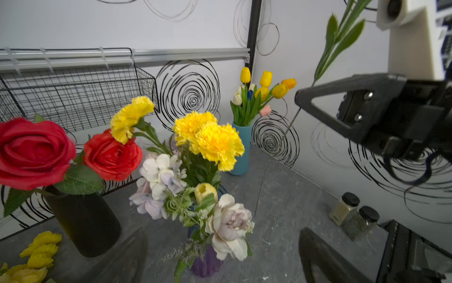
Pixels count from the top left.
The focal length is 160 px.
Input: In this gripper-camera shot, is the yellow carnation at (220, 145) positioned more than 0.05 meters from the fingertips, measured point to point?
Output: yes
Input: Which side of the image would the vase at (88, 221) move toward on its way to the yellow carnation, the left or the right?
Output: right
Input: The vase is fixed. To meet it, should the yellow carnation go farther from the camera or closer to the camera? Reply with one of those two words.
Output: farther
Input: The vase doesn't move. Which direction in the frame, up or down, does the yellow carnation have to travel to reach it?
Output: down
